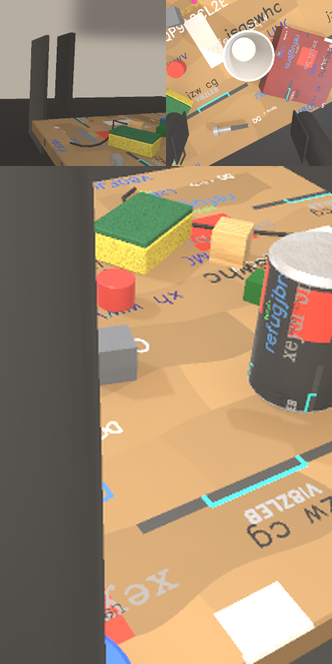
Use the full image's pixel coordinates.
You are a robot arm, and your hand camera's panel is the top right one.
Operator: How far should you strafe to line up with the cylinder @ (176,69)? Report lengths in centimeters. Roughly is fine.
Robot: For the cylinder @ (176,69): 12 cm left.
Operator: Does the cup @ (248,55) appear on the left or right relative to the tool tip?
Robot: Should be right.
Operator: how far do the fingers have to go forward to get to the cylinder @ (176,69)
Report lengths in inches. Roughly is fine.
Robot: That'd be 8 in.
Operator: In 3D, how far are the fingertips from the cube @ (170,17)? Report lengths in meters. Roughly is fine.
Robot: I estimate 0.26 m.
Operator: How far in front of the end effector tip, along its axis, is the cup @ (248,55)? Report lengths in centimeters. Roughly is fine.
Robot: Around 24 cm forward.
